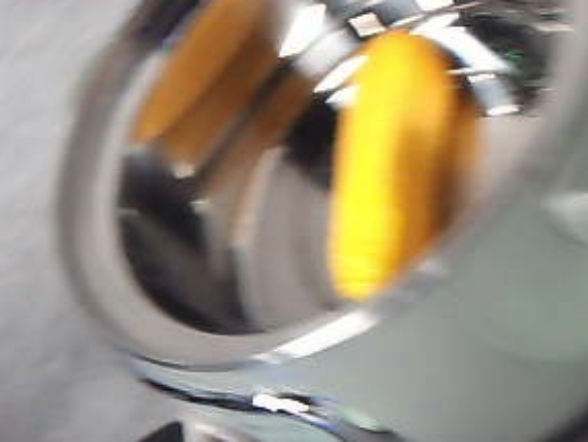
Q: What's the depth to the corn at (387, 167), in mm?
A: 369 millimeters
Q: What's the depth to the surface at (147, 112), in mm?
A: 412 millimeters
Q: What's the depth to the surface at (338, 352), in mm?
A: 274 millimeters
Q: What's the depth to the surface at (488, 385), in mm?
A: 294 millimeters
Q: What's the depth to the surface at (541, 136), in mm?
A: 259 millimeters
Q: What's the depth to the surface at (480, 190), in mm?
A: 406 millimeters
